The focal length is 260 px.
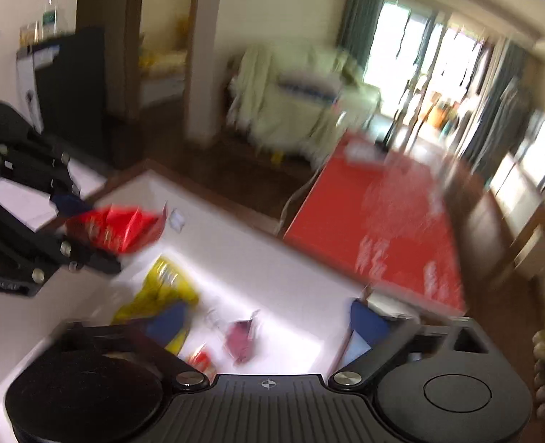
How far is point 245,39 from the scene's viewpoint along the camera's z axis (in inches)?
70.70

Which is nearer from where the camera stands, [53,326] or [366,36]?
[53,326]

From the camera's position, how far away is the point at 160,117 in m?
2.498

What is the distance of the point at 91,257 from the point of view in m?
0.120

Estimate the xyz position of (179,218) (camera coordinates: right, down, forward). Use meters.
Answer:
(-0.095, -0.003, 0.265)

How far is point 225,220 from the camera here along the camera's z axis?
22.9 centimetres

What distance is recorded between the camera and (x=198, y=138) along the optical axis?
2105mm

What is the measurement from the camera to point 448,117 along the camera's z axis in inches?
124.40

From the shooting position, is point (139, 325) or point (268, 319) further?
point (268, 319)

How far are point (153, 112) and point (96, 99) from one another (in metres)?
2.078

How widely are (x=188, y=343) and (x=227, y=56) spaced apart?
2084 mm

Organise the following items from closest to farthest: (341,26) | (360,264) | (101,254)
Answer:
(101,254) < (360,264) < (341,26)

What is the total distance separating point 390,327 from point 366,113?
7.761 ft

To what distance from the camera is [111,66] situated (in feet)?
6.804

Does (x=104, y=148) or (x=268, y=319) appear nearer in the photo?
(x=268, y=319)

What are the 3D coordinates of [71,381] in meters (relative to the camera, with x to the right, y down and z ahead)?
(-0.048, 0.038, 0.042)

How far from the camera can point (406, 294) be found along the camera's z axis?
0.433m

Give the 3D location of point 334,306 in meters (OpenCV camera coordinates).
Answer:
(0.052, 0.070, 0.211)

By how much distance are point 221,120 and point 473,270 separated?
225.7cm

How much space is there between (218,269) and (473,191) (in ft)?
11.122

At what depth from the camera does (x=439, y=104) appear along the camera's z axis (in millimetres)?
3136

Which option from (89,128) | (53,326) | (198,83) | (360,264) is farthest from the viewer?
(198,83)

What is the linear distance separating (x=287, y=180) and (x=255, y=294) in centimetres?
159.5
